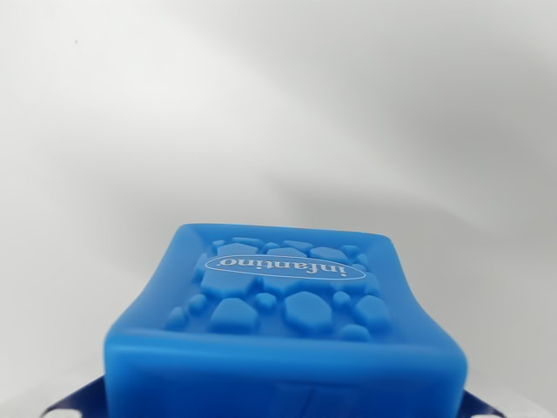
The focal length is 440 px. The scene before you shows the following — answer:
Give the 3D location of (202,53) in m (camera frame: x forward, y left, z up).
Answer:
(0.161, 0.030, 0.057)

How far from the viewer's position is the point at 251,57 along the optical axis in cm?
16.1

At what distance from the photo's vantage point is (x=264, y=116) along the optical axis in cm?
16.7

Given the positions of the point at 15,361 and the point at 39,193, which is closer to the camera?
the point at 39,193

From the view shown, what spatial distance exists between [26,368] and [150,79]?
14.0cm

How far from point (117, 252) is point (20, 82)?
0.240 feet

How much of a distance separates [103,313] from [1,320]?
0.04m

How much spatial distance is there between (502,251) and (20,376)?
0.22 meters

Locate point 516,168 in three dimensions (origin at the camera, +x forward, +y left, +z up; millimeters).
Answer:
(172, -89, 16)

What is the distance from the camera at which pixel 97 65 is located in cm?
16.2

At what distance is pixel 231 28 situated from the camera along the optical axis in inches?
6.24

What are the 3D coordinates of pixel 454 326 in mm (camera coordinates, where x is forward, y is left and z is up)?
(191, -73, -50)

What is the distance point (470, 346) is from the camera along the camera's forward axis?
0.634ft

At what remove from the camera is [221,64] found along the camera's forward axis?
0.531 feet

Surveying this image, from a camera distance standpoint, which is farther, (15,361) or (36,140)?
(15,361)

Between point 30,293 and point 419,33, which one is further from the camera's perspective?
point 30,293

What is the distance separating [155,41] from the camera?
16.0 cm

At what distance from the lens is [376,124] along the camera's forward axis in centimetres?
16.8

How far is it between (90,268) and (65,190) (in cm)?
3.4

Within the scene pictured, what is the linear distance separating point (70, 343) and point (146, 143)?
0.316ft

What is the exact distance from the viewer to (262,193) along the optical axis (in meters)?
0.17
